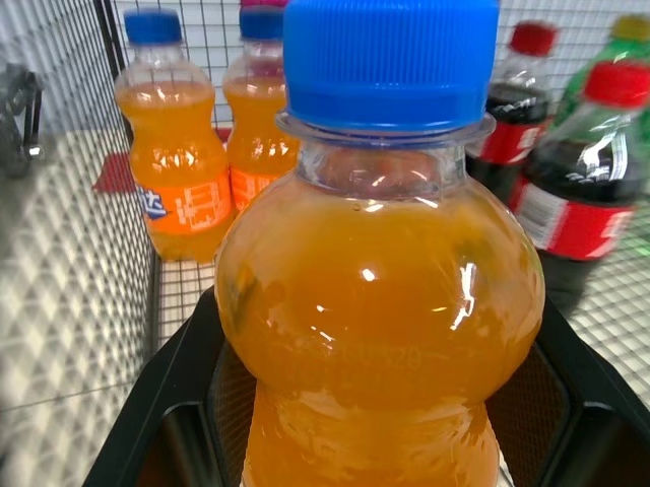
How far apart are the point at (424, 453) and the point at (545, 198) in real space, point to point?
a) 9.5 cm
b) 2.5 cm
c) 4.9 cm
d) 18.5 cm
d)
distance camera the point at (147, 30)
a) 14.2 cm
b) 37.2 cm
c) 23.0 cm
c)
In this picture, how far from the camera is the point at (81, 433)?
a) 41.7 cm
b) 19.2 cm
b)
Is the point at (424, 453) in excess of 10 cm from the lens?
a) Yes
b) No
b)
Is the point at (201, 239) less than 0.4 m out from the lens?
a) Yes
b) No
a)
